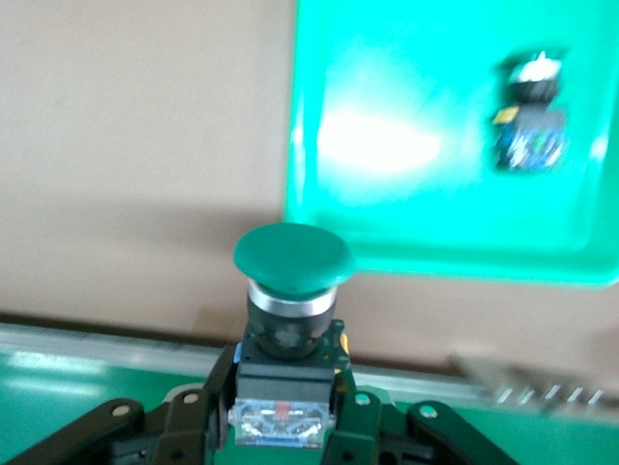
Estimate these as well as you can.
### Depth check: which is nearer the camera, the green-capped button or the green tray at pixel 398,94? Use a full sentence.
In the depth comparison of the green-capped button and the green tray at pixel 398,94, the closer one is the green-capped button.

### In this image, is the green-capped button narrower than 0.05 m? (yes/no)
yes

### Estimate, in the real 3D scene, the distance from the green-capped button at pixel 297,261 to the green tray at pixel 398,94. Use a full sentence.
Taking depth into account, the green-capped button at pixel 297,261 and the green tray at pixel 398,94 are 0.199 m apart.

